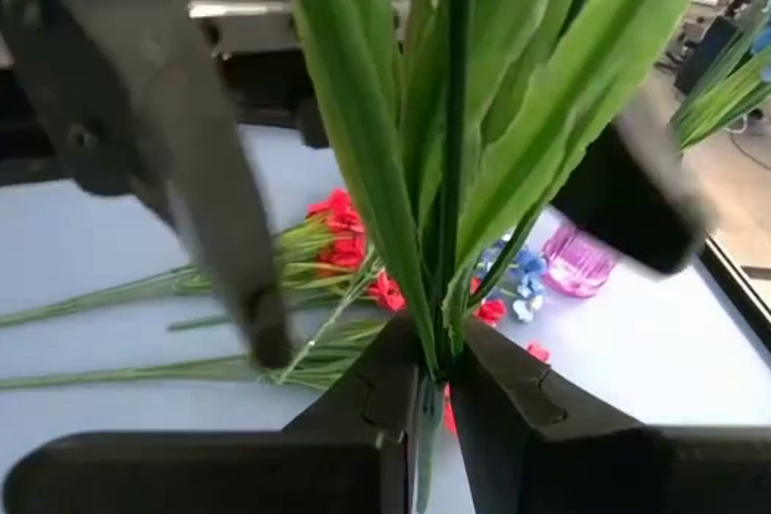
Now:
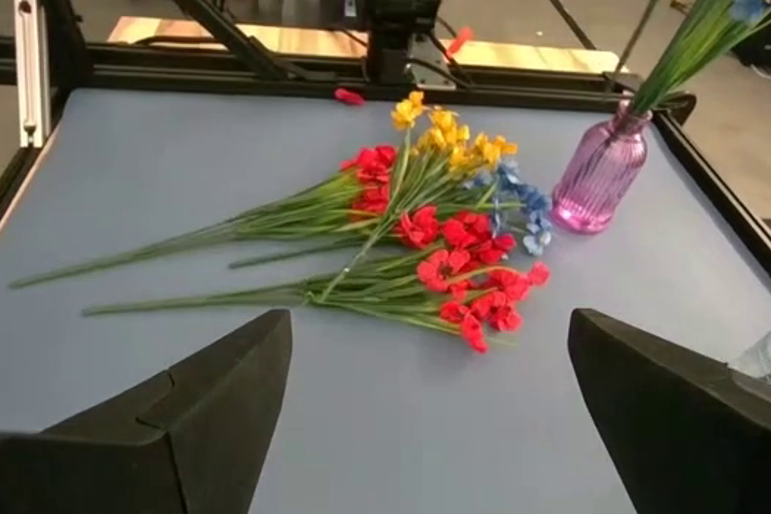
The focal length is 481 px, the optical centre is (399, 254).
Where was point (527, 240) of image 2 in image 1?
[518, 305]
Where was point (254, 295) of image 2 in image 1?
[198, 368]
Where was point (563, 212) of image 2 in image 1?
[554, 272]
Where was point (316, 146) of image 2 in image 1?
[283, 183]
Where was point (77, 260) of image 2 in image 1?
out of view
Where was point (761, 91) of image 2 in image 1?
[716, 141]
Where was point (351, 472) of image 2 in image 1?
out of view
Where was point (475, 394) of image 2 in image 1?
[459, 498]
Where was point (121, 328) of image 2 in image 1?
[20, 409]
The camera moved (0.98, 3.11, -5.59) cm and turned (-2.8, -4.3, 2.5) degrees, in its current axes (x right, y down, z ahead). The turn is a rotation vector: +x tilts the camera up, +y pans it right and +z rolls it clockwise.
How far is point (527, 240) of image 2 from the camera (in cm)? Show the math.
Same point in image 1: (518, 305)
Lens distortion: small
Without the rotation = (518, 305) rotated by (2.8, 4.3, -2.5) degrees = (558, 276)
Parallax in y = 276 - 240 = 36 px
Pixels from centre = 276 - 254 = 22 px
Depth = (focal length × move down - pixels from centre × move ahead) / parallax = (481 × 3.11 - 22 × (-5.59)) / 36 = (1495.91 - (-122.98)) / 36 = 1618.89 / 36 = 45.0 cm
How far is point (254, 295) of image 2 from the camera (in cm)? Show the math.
Same point in image 1: (198, 368)
Lens distortion: small
Without the rotation = (198, 368) rotated by (2.8, 4.3, -2.5) degrees = (245, 348)
Parallax in y = 348 - 295 = 53 px
Pixels from centre = 348 - 254 = 94 px
Depth = (focal length × move down - pixels from centre × move ahead) / parallax = (481 × 3.11 - 94 × (-5.59)) / 53 = (1495.91 - (-525.46)) / 53 = 2021.37 / 53 = 38.1 cm
